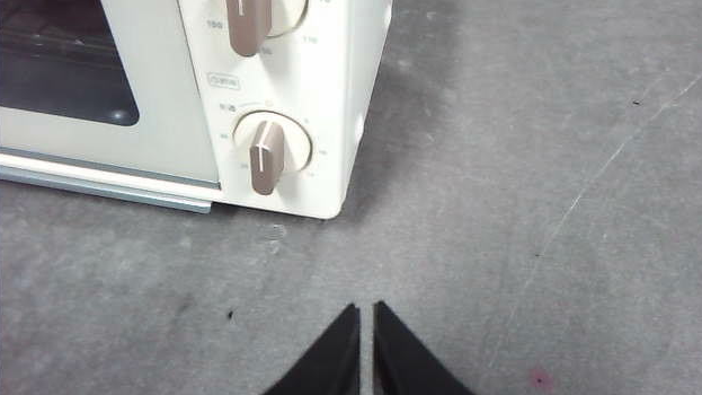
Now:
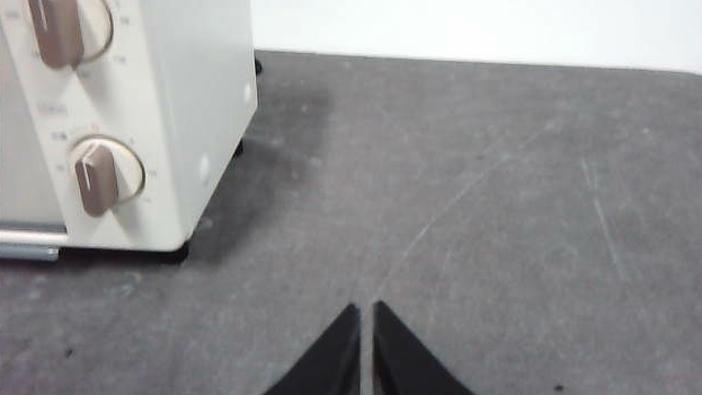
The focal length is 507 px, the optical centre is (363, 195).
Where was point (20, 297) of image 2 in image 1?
[174, 245]
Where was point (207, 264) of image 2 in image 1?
[350, 223]
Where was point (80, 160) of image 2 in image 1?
[256, 144]
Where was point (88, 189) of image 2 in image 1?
[260, 170]
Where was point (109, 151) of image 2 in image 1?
[282, 130]
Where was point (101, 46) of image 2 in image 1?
[292, 24]
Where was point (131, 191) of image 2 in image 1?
[296, 166]
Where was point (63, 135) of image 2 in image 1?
[232, 107]
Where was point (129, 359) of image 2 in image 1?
[289, 330]
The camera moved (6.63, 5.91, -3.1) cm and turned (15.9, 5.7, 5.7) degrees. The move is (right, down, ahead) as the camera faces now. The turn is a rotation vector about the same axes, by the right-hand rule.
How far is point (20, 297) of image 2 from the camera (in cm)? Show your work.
Match in image 1: (174, 245)
Lens distortion: small
With the camera's turn undone = (174, 245) rotated by (-15.9, -5.7, -5.7) degrees = (111, 425)
Shift in y = 425 - 297 = 128 px
Pixels from centre = 425 - 195 = 230 px
Depth = (focal length · move down - pixels from centre · move ahead) / shift = (507 · 5.91 - 230 · (-3.1)) / 128 = (2996.37 - (-713)) / 128 = 3709.37 / 128 = 29.0 cm
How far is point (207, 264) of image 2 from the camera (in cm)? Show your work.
Match in image 1: (350, 223)
Lens distortion: small
With the camera's turn undone = (350, 223) rotated by (-15.9, -5.7, -5.7) degrees = (307, 375)
Shift in y = 375 - 264 = 111 px
Pixels from centre = 375 - 195 = 180 px
Depth = (focal length · move down - pixels from centre · move ahead) / shift = (507 · 5.91 - 180 · (-3.1)) / 111 = (2996.37 - (-558)) / 111 = 3554.37 / 111 = 32.0 cm
